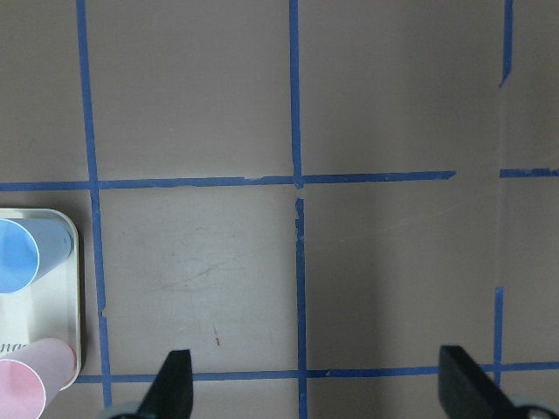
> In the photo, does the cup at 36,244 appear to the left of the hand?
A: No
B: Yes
B
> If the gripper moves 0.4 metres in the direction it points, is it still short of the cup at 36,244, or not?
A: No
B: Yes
A
